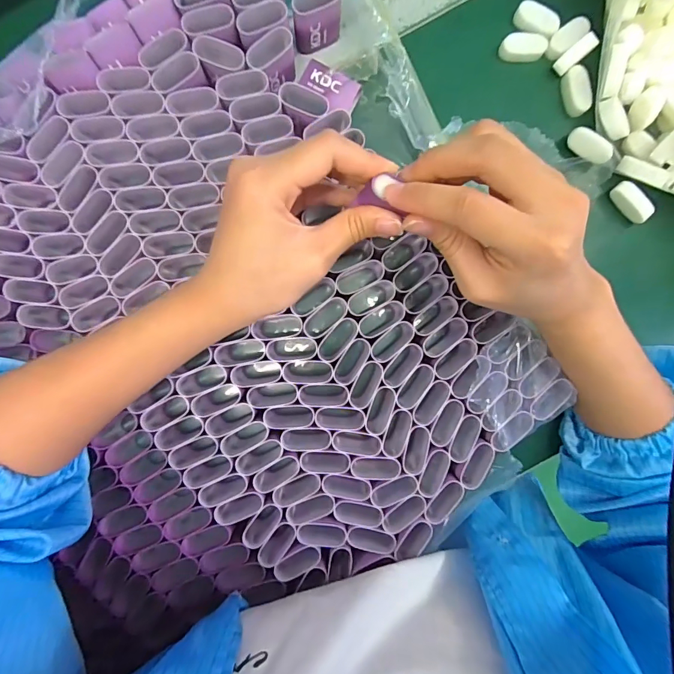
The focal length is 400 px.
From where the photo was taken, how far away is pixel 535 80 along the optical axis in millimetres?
315

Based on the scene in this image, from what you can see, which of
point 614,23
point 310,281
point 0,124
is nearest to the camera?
point 310,281

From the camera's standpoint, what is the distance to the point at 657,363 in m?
0.301

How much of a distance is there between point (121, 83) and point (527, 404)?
35.3 centimetres

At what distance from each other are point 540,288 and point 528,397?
10.7 cm

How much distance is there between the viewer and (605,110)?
0.297 meters

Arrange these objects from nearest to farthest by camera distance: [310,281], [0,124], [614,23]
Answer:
[310,281] → [0,124] → [614,23]

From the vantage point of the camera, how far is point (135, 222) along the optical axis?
0.269 meters

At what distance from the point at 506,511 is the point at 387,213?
248mm

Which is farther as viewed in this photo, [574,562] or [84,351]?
[574,562]

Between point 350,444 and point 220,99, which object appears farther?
point 350,444

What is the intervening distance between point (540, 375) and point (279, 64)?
282 mm

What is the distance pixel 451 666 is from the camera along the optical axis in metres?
0.201

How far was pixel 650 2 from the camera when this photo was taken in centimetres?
27.6

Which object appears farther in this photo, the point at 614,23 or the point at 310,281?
the point at 614,23

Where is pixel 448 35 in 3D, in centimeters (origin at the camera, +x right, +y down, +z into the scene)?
(8.6, -23.2, 30.8)

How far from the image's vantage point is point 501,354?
277 mm

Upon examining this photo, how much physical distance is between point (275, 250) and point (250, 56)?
0.516ft

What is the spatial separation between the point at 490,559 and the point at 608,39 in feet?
1.204

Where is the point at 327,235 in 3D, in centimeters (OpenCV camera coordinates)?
(-0.5, -5.4, 21.3)

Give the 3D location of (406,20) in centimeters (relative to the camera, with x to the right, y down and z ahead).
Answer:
(5.3, -24.1, 30.5)

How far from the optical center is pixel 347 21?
306 mm

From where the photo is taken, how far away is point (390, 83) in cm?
25.7
